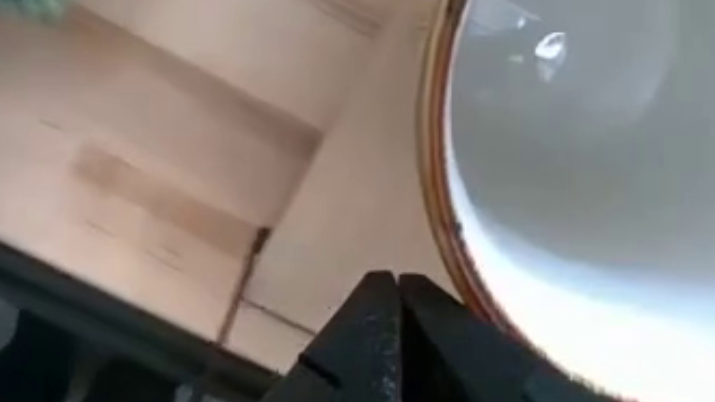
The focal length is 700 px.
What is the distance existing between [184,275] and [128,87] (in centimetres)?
7.4

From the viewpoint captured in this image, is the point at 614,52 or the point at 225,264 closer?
the point at 614,52

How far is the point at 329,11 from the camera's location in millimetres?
240

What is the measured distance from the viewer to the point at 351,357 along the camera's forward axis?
0.075 meters

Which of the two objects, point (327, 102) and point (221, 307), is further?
point (221, 307)

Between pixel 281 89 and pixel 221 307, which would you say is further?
pixel 221 307

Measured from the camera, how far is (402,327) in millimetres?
88

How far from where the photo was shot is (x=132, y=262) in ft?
0.874

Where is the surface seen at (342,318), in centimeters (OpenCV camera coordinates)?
(-0.2, 1.4, 8.7)

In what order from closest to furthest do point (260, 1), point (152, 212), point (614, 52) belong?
1. point (614, 52)
2. point (260, 1)
3. point (152, 212)

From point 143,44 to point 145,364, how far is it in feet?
0.410

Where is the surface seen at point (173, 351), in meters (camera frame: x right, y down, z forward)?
(-0.072, 0.059, 0.276)

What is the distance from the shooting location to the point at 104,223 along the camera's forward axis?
0.858 ft

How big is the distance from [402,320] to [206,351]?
0.204 meters

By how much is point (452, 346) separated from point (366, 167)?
134mm

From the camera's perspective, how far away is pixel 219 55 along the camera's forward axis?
244 mm

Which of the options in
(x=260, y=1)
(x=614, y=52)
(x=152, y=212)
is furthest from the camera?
(x=152, y=212)

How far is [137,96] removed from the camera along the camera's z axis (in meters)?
0.248

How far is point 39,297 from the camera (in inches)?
10.60

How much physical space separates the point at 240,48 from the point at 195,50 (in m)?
0.016

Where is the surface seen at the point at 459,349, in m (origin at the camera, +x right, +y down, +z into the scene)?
(0.011, 0.016, 0.079)

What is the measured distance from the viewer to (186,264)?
267mm
